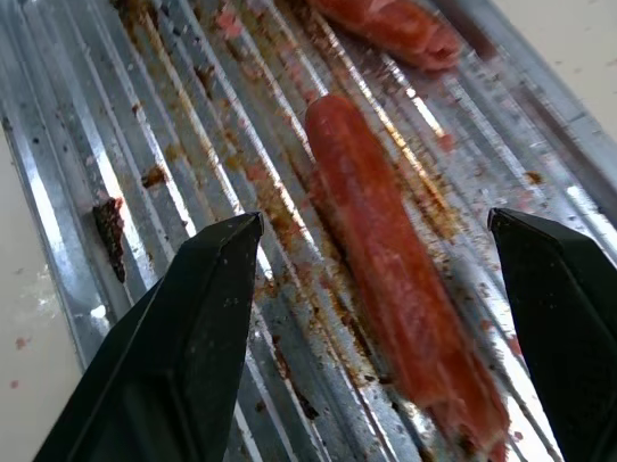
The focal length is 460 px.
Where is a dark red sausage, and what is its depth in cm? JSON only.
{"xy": [393, 279], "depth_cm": 10.0}
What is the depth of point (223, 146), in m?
0.118
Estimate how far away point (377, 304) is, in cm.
10.0
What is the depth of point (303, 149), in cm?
12.1
